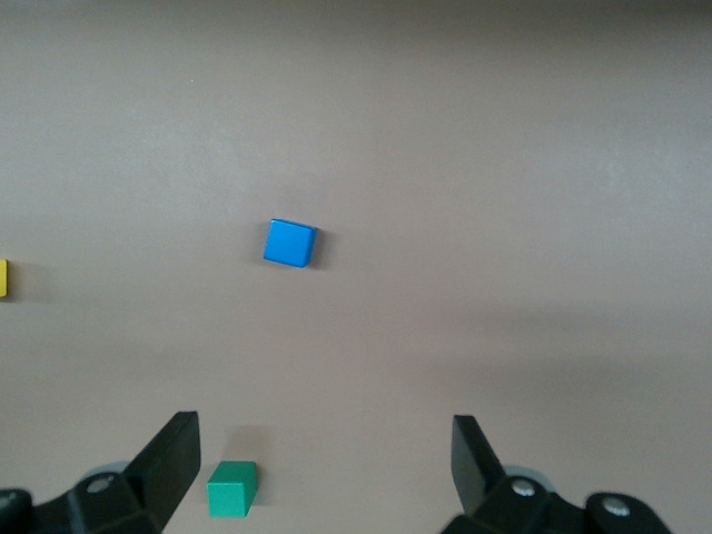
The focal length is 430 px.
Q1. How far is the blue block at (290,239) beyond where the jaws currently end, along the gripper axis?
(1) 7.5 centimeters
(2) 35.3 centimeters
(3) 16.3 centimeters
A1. (2) 35.3 centimeters

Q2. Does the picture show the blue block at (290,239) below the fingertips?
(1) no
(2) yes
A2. (1) no

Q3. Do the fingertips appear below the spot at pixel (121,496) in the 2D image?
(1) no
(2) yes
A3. (1) no

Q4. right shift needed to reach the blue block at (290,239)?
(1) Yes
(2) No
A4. (2) No

